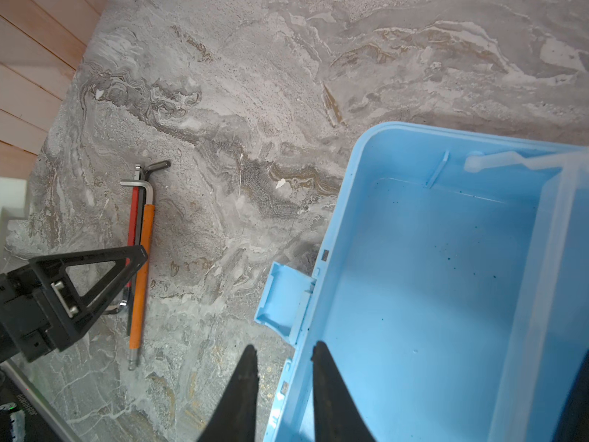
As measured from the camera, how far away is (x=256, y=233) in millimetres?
261

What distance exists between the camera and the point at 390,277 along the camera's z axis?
0.705ft

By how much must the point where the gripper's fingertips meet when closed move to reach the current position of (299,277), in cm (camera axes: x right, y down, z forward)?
(1.0, -0.7, 10.2)

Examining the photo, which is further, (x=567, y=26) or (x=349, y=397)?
(x=567, y=26)

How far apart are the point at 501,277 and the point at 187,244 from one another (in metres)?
0.29

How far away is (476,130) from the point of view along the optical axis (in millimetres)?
221

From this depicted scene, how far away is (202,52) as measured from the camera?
13.53 inches

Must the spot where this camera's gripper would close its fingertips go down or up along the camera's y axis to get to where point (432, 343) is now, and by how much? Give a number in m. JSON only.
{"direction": "down", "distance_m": 0.039}

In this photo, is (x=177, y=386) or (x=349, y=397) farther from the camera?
(x=177, y=386)

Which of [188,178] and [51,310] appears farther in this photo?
[188,178]

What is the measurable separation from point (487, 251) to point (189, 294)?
0.919 ft

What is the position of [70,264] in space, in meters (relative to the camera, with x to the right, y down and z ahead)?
(-0.177, 0.032, 0.185)

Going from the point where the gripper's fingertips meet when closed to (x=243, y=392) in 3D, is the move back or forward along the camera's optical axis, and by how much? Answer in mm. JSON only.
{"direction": "back", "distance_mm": 25}

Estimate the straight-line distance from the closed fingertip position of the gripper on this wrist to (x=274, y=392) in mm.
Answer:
161

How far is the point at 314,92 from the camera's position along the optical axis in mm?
275

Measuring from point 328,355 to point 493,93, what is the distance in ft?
0.84

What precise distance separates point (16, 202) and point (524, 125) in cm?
42.5

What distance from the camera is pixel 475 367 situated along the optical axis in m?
0.19

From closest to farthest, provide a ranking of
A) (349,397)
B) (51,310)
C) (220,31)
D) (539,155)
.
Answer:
(349,397)
(539,155)
(51,310)
(220,31)

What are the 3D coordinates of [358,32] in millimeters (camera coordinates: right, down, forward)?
(70, -195, 274)

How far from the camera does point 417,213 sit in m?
0.22

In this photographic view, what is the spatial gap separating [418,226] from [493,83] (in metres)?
0.14

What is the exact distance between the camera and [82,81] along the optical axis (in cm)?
42.7

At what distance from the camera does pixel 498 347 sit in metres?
0.18

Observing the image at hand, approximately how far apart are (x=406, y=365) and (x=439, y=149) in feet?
0.50

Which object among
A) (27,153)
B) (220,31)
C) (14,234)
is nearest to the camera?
(220,31)

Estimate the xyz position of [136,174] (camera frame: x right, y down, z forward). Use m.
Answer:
(-0.218, -0.060, 0.325)
